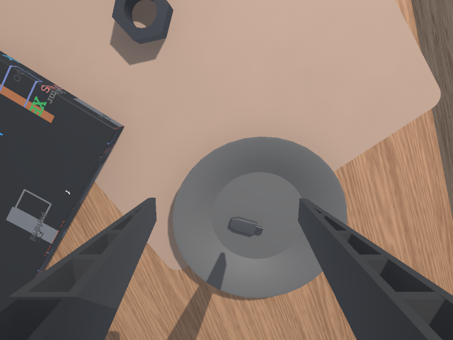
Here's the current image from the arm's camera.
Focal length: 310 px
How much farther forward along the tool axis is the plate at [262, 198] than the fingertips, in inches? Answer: 4.1in.
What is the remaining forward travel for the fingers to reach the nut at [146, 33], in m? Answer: 0.087m.
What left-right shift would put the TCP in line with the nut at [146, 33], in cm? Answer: Left: 6.0cm.
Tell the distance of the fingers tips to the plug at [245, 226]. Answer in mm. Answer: 116mm.
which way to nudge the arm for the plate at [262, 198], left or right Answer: Right.
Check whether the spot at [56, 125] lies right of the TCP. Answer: No.
